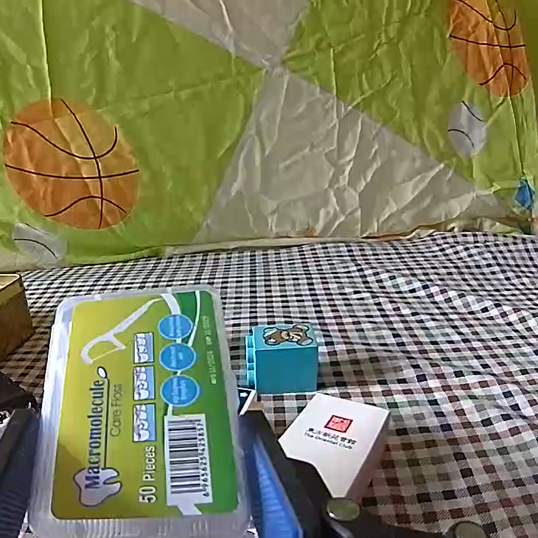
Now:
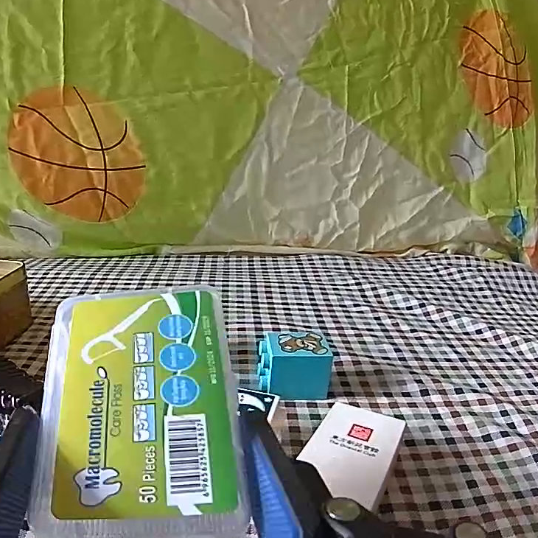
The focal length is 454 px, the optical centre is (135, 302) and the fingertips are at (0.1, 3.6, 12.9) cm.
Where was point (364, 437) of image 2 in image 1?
[342, 428]
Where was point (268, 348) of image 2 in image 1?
[253, 342]
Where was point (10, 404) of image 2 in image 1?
out of view
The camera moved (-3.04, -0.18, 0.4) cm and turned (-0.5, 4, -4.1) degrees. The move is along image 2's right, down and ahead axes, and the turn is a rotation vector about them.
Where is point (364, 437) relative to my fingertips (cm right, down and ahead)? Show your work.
Match in image 1: (342, 428)
Lens distortion: too large to triangulate
Depth by eye ≈ 18.2 cm
Right of the camera ≈ 10.5 cm
Down from the camera ≈ 6.2 cm
From the fingertips = (right, down, depth) − fingertips = (10.5, 6.2, 18.2) − (0.1, 3.6, 12.9) = (10.4, 2.6, 5.3) cm
Between the fingers? no
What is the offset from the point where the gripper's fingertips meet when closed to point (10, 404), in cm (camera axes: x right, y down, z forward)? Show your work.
Match in image 1: out of view, so can't triangulate
Depth by eye ≈ 19.8 cm
Right of the camera ≈ -5.7 cm
Down from the camera ≈ 4.7 cm
From the fingertips = (right, down, depth) − fingertips = (-5.7, 4.7, 19.8) − (0.1, 3.6, 12.9) = (-5.8, 1.1, 6.9) cm
Between the fingers? no
